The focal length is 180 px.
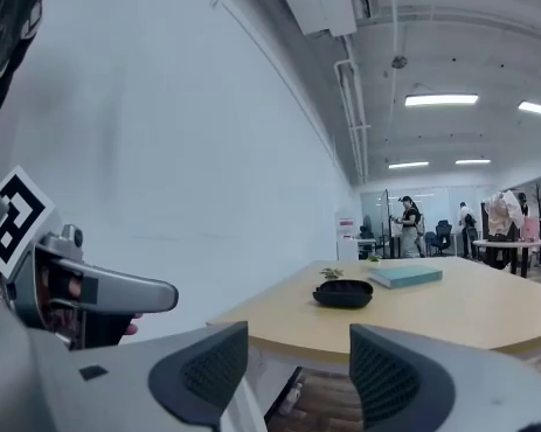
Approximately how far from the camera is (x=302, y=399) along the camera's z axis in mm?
673

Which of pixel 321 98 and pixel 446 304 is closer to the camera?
pixel 446 304

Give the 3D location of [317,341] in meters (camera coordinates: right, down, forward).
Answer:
(0.083, 0.239, 0.276)

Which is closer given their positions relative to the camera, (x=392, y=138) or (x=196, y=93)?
(x=196, y=93)

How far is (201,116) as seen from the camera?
1.870ft

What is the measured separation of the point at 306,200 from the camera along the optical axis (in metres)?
1.422

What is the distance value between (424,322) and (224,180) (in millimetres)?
725

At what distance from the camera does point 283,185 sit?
106.7 cm

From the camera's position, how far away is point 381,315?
12.74 inches

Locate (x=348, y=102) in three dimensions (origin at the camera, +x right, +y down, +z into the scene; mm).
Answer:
(1056, -1670, 2176)

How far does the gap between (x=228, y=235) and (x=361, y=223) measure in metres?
5.190

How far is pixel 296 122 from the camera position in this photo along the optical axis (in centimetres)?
143.1

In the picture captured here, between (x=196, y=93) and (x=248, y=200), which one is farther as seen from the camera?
(x=248, y=200)

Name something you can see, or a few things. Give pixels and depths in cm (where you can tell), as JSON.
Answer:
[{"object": "glasses case", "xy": [342, 292]}, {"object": "bench", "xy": [459, 318]}, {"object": "book", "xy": [404, 277], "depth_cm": 47.6}]

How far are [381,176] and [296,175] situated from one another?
479.8 centimetres

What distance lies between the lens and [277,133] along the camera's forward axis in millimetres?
1076

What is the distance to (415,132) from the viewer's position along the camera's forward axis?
356.1 cm

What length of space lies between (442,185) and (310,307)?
6123mm
